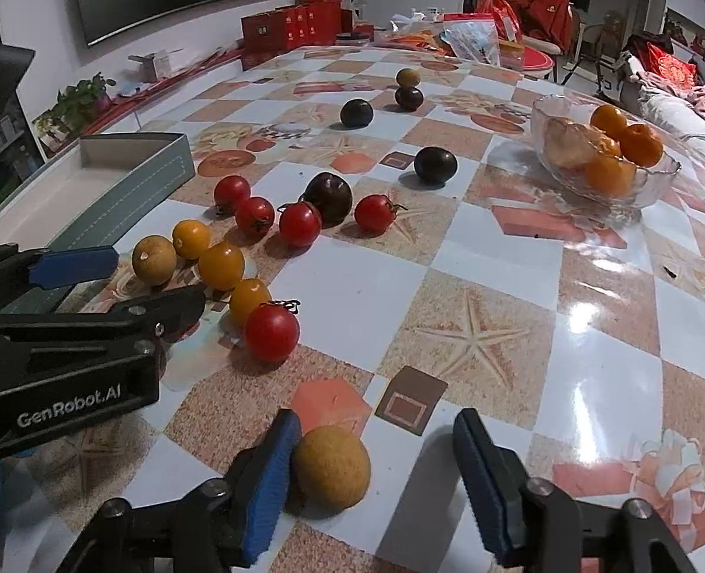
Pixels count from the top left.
The surface at x=313, y=242 is at a depth of 0.185 metres.
Measured in 3D, the distance from the surface at x=624, y=350 to the surface at x=162, y=212 is 0.284 metres.
The estimated depth of the surface at x=658, y=202 from the camera is 0.220 metres.
